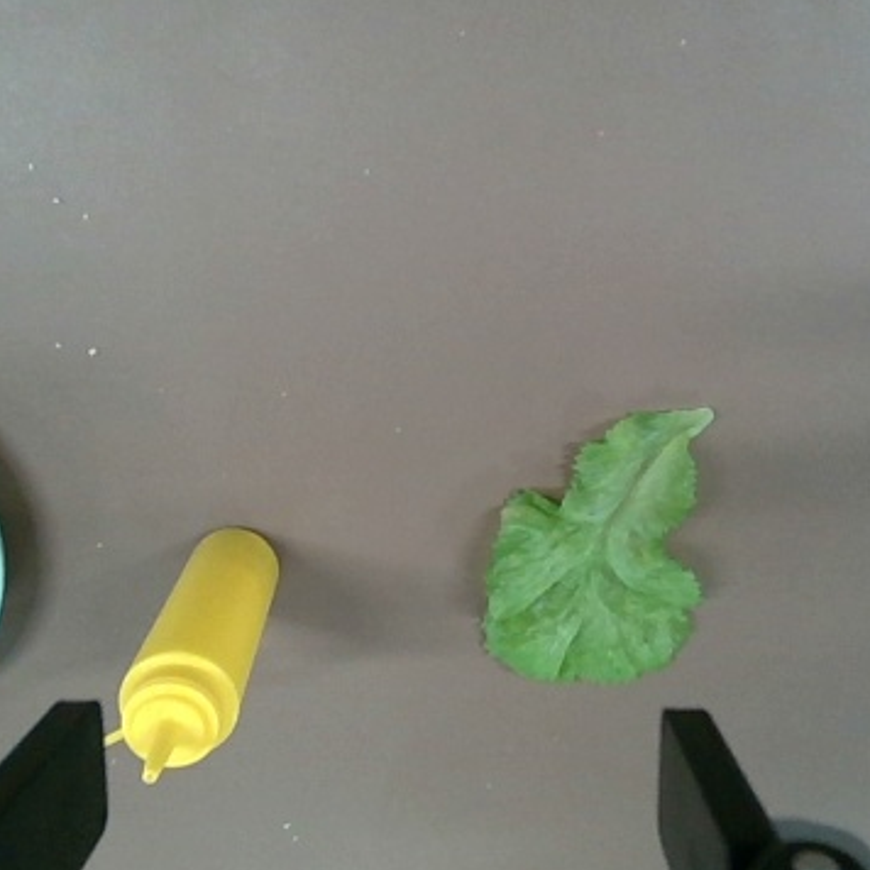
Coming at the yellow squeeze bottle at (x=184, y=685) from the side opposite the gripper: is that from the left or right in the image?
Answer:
left
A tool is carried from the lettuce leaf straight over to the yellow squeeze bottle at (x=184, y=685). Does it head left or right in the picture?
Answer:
left
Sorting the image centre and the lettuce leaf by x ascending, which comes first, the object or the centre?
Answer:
the centre
